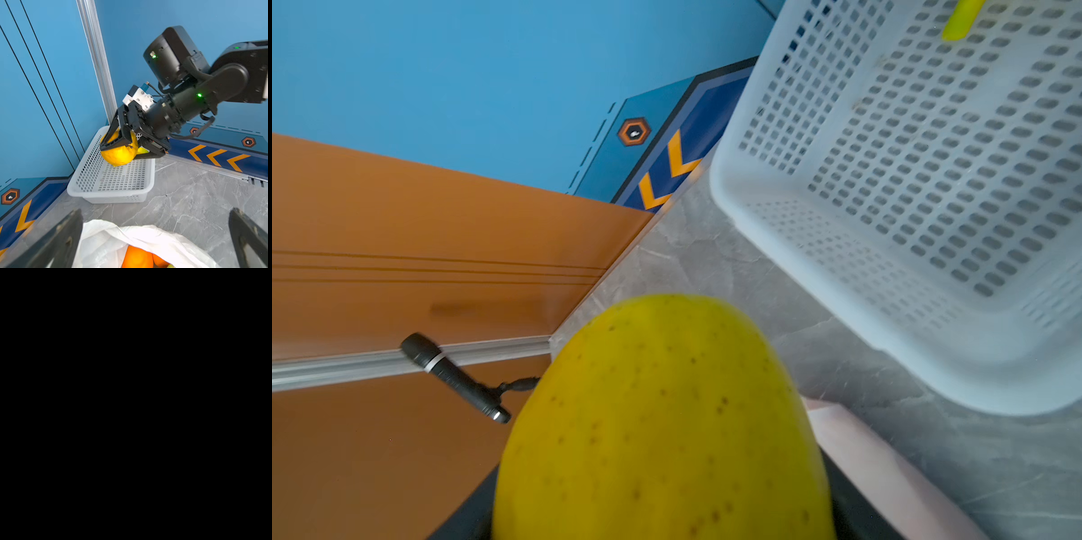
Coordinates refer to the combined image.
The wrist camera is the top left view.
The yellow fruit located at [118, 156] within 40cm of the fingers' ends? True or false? true
